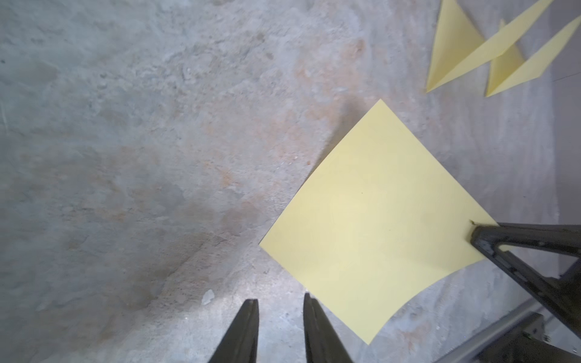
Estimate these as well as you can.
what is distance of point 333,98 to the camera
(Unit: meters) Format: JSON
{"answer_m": 0.171}
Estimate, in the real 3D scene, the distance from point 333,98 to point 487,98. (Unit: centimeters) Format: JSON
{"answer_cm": 27.7}
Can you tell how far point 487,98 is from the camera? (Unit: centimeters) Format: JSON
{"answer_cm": 28.7}
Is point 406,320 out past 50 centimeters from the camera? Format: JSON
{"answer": false}
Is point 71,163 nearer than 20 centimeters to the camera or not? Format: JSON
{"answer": true}
